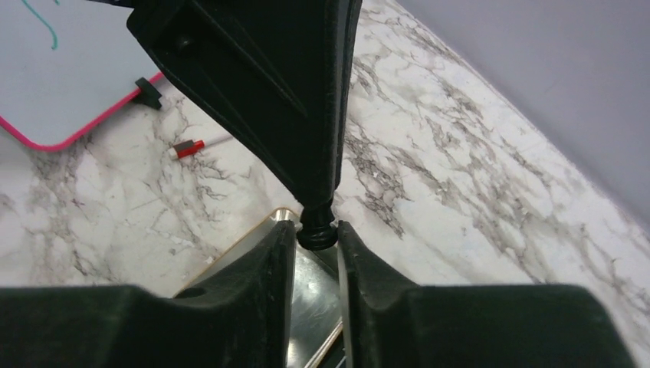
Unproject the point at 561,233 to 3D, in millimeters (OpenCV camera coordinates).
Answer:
(304, 61, 427)

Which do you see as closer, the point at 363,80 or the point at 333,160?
the point at 333,160

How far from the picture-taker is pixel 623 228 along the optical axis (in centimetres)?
45.0

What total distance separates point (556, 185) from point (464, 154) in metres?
0.140

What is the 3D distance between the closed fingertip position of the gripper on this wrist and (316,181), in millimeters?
31

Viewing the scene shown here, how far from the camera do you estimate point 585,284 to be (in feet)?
1.281

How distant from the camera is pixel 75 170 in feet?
1.192

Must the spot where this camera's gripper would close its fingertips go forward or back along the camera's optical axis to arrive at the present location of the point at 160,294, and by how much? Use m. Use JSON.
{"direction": "forward", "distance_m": 0.159}

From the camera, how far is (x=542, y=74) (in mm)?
519

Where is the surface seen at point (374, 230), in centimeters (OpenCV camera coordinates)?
(5.5, 5.1, 38.4)

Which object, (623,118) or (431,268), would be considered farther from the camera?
(623,118)

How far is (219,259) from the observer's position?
1.039 ft

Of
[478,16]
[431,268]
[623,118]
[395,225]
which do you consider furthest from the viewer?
[478,16]

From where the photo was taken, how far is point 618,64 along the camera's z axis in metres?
0.435

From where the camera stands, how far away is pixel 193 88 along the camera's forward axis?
0.110 metres

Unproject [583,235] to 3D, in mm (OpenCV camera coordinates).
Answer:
(337, 65, 431)

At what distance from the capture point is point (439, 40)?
64.7 centimetres

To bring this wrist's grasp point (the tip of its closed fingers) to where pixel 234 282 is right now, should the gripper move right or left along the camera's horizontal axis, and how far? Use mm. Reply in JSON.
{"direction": "left", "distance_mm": 17}

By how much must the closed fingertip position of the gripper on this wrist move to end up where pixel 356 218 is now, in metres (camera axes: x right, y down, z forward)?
(0.039, 0.018, 0.239)

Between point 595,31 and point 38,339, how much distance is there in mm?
611

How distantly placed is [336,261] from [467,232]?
0.579 ft

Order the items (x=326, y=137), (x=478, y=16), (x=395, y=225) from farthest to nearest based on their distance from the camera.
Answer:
(x=478, y=16)
(x=395, y=225)
(x=326, y=137)

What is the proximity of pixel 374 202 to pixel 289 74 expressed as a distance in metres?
0.310

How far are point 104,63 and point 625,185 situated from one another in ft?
2.321

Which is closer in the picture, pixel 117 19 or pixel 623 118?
pixel 117 19

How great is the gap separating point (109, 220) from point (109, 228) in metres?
0.010

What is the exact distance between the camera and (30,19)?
33.0cm
